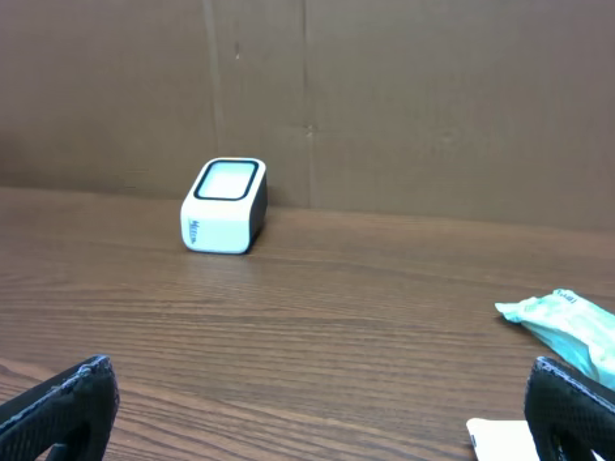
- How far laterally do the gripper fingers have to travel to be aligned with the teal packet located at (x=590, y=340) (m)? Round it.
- Around 0.22 m right.
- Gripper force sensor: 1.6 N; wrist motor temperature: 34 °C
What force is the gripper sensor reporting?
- The gripper force sensor reads 1.6 N.
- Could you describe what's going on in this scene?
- A brown wood-grain table stands in front of a plain brown backdrop. A small white and black block-like object with a pale top sits toward the back left, while a crinkled teal packet and part of a white item are at the right. Two dark gripper fingers show at the lower corners.
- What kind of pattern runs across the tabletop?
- Dark wood grain
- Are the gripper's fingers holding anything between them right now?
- No, nothing
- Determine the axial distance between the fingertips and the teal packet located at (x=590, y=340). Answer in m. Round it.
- 0.20 m in the pointing direction.
